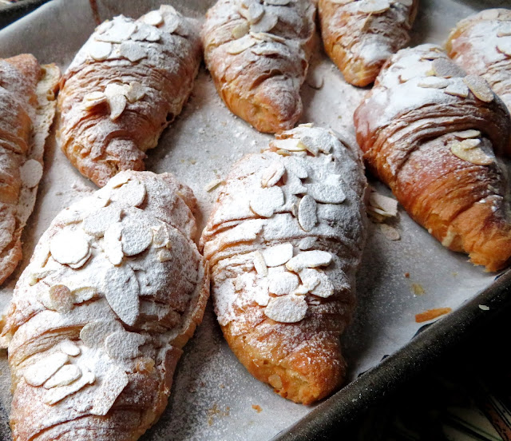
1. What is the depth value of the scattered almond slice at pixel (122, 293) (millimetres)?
About 273 millimeters.
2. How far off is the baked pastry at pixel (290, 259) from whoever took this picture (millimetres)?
About 291 millimeters.
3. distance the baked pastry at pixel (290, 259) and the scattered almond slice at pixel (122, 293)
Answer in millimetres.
About 74 millimeters.
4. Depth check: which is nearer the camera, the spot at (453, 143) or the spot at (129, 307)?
The spot at (129, 307).
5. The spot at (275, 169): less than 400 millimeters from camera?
Yes.
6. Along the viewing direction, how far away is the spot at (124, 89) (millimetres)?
About 355 millimeters.
